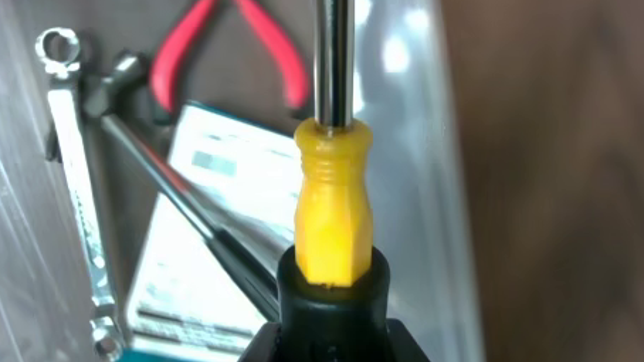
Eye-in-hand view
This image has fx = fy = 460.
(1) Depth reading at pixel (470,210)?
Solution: Roughly 12 in.
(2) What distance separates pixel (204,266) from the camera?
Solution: Roughly 9 in.
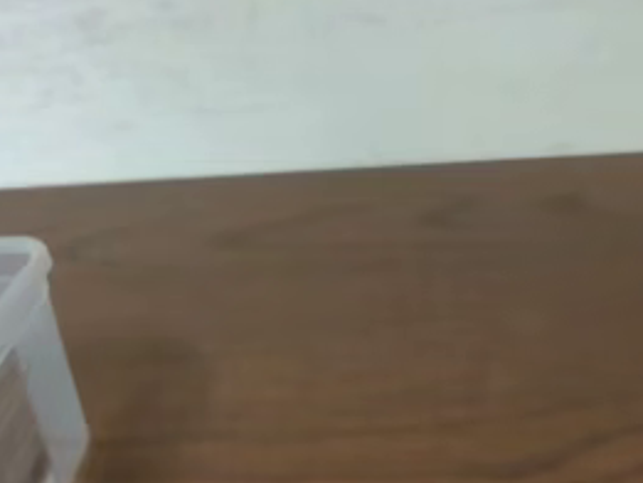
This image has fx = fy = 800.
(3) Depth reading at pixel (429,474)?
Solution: Roughly 13 in.
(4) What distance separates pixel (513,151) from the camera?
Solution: Roughly 23 in.
